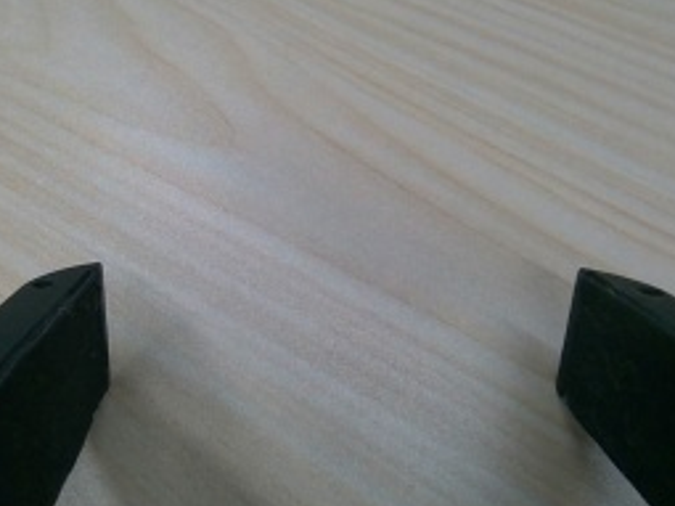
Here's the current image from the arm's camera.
[request] Need to know the nearer one: the spot at pixel (337, 54) or the spot at pixel (236, 282).
[reply] Going with the spot at pixel (236, 282).
[request] Camera-to-spot at pixel (604, 245) range?
[reply] Approximately 0.124 m.
[request] How far off is the spot at pixel (366, 361) from whoever took this picture?
[reply] The camera is 0.107 m from the spot at pixel (366, 361).
[request] please estimate depth for the spot at pixel (649, 218)
[reply] Estimated at 0.128 m.
[request] The spot at pixel (382, 62) is how far from the camera?
[reply] It's 0.144 m away.
[request] Need depth of the spot at pixel (578, 213) from the camera.
[reply] 0.127 m from the camera.
